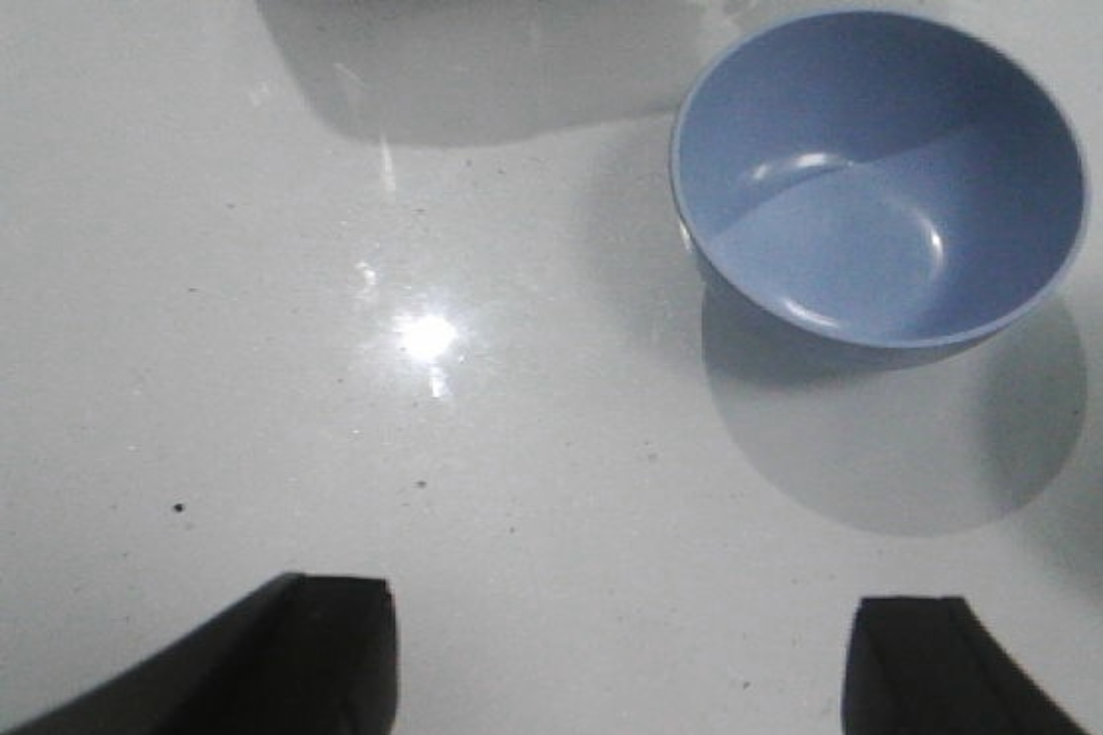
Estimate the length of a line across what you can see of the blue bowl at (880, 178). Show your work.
Actual span ≈ 13.2 cm
Opposite edges: (695, 85), (1059, 275)
Span in pixels = sqrt((1059 - 695)^2 + (275 - 85)^2) = 411 px
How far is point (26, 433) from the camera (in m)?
0.328
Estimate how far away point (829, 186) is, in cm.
37.0
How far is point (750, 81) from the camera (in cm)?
34.3
